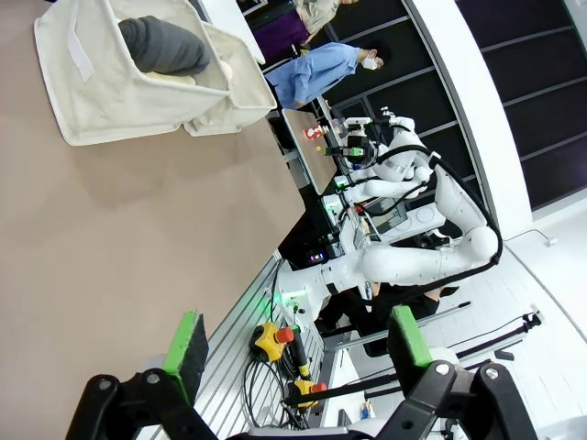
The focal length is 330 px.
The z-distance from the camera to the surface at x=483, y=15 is 119.7 in.
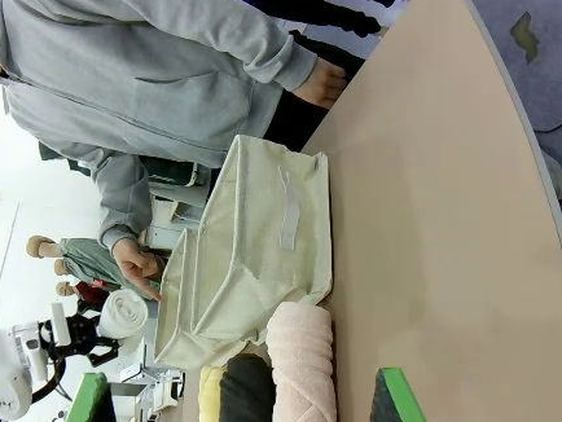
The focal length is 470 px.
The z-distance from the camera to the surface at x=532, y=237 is 12.2 in.
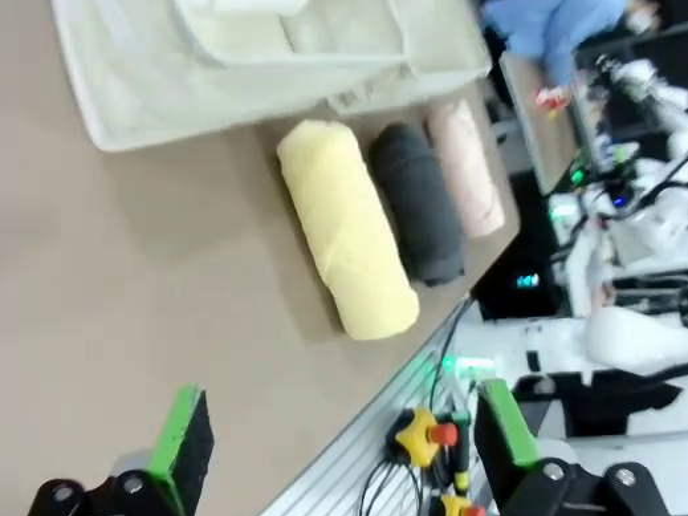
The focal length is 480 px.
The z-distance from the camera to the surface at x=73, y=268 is 11.5 in.
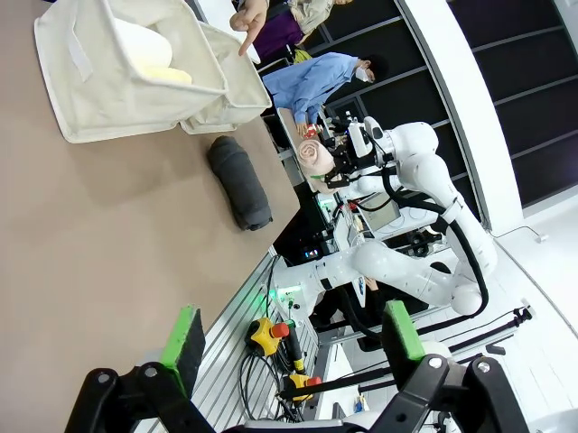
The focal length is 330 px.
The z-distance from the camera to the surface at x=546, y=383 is 59.0 in.
